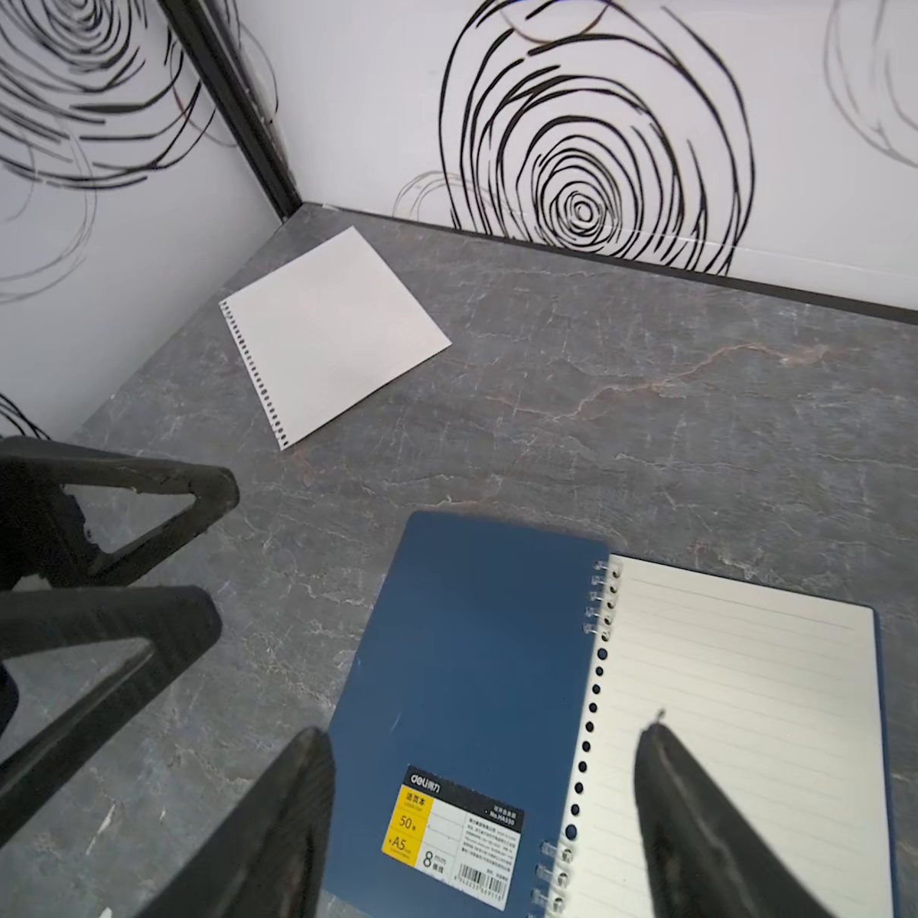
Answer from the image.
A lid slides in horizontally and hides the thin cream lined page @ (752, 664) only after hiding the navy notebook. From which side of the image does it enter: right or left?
Left.
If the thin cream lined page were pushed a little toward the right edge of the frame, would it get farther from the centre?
Yes.
